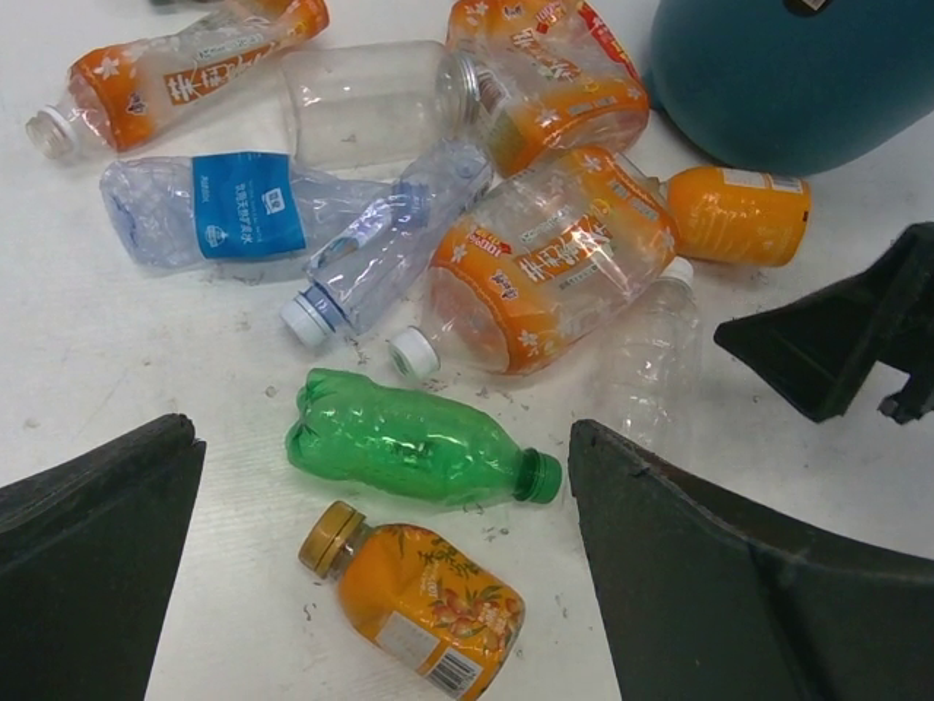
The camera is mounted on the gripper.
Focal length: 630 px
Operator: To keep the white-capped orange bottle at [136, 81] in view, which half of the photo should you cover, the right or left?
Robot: Right.
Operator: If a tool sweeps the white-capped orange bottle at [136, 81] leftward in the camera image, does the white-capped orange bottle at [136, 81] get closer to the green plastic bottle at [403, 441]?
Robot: No.
